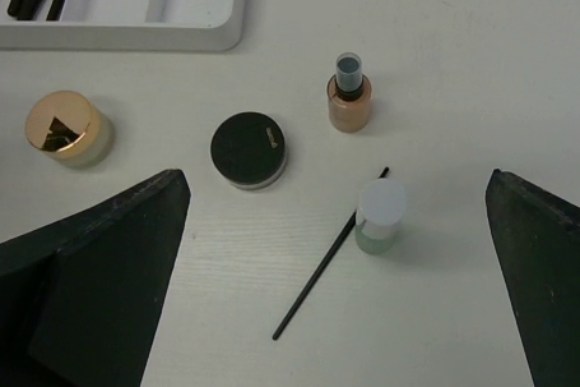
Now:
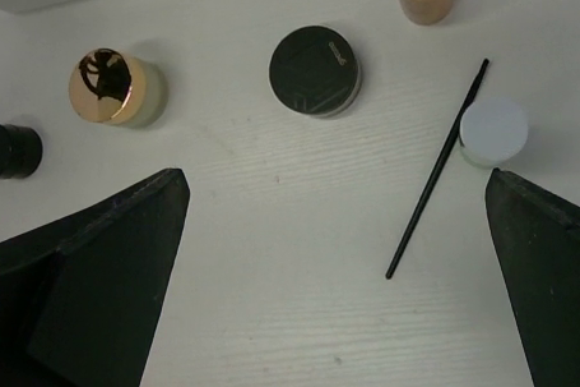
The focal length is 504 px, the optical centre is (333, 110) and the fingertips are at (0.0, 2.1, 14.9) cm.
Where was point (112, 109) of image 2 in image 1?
[61, 144]
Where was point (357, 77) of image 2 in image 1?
[283, 161]
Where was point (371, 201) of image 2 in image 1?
[273, 268]
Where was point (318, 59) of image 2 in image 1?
[254, 139]
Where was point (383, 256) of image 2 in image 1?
[273, 319]
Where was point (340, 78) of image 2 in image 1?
[269, 158]
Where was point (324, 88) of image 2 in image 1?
[254, 164]
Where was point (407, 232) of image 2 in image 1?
[298, 299]
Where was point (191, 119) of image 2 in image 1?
[129, 170]
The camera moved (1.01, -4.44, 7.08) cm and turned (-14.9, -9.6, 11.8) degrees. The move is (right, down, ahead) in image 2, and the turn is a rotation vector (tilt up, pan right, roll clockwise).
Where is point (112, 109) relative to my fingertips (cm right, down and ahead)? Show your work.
Match in image 1: (61, 144)
Lens distortion: small
Corrected for the turn = (61, 144) rotated by (14.9, 9.6, -11.8) degrees = (160, 58)
Shift in y = 58 − 109 = -51 px
Pixels from centre = 58 − 110 = -52 px
Depth = (focal length × move down − pixels from centre × move ahead) ÷ shift = (504 × (-4.44) − (-52) × 7.08) ÷ (-51) = (-2237.76 − (-368.16)) ÷ (-51) = -1869.6 ÷ (-51) = 36.7 cm
Right of the camera = (x − centre x) × depth ÷ focal length = (112 − 333) × 36.7 ÷ 504 = -16.1 cm
Down from the camera = (y − centre y) × depth ÷ focal length = (109 − 110) × 36.7 ÷ 504 = -0.1 cm
Offset = (right, down, depth) − fingertips = (-16.1, -0.1, 36.7) − (0.0, 2.1, 14.9) = (-16.1, -2.2, 21.8) cm
Between the fingers? no
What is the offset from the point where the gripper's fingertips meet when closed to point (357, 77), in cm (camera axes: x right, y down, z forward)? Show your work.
Match in image 1: (283, 161)
Lens distortion: small
Corrected for the turn = (283, 161) rotated by (14.9, 9.6, -11.8) degrees = (365, 30)
Shift in y = 30 − 77 = -47 px
Pixels from centre = 30 − 110 = -80 px
Depth = (focal length × move down − pixels from centre × move ahead) ÷ shift = (504 × (-4.44) − (-80) × 7.08) ÷ (-47) = (-2237.76 − (-566.4)) ÷ (-47) = -1671.36 ÷ (-47) = 35.6 cm
Right of the camera = (x − centre x) × depth ÷ focal length = (357 − 333) × 35.6 ÷ 504 = 1.7 cm
Down from the camera = (y − centre y) × depth ÷ focal length = (77 − 110) × 35.6 ÷ 504 = -2.3 cm
Offset = (right, down, depth) − fingertips = (1.7, -2.3, 35.6) − (0.0, 2.1, 14.9) = (1.7, -4.4, 20.7) cm
Between the fingers? no
